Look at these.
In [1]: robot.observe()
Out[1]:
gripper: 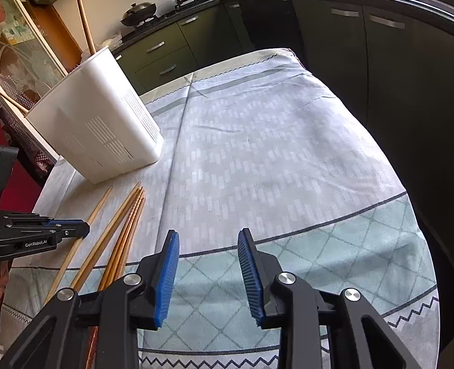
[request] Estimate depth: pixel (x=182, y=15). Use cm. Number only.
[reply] 130.4
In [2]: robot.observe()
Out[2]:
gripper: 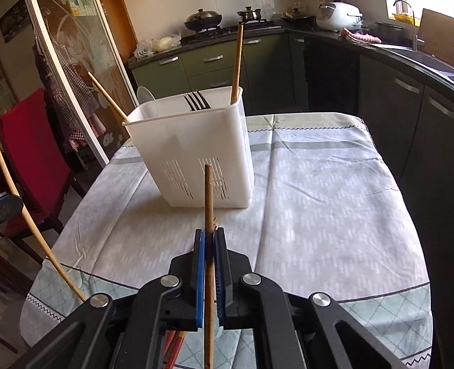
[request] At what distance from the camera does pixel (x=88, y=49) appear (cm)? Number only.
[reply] 92.2
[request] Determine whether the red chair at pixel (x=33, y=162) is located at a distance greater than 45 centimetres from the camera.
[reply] Yep
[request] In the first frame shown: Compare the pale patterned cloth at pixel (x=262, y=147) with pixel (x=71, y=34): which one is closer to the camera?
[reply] pale patterned cloth at pixel (x=262, y=147)
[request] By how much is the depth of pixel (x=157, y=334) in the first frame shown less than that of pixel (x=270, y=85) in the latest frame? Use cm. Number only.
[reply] 159.1
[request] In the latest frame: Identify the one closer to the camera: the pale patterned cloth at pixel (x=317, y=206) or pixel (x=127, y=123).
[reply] pixel (x=127, y=123)
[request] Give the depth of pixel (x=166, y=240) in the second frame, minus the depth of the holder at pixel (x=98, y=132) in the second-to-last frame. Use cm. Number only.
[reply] 7.1
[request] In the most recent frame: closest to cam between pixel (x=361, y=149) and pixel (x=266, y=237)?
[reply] pixel (x=266, y=237)
